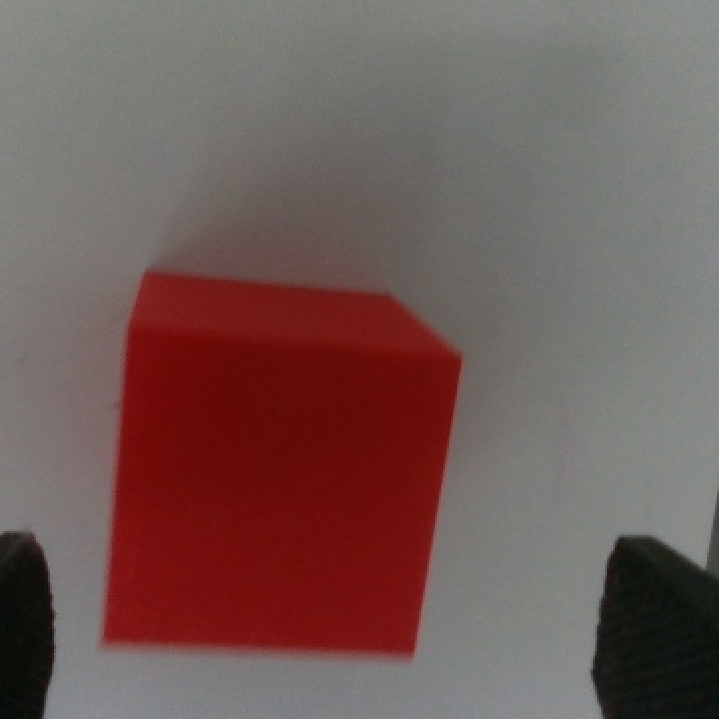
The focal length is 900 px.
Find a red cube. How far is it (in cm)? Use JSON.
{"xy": [290, 380], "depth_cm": 12.9}
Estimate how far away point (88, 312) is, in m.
0.169
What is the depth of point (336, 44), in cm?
16.3
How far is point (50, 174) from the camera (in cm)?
16.3
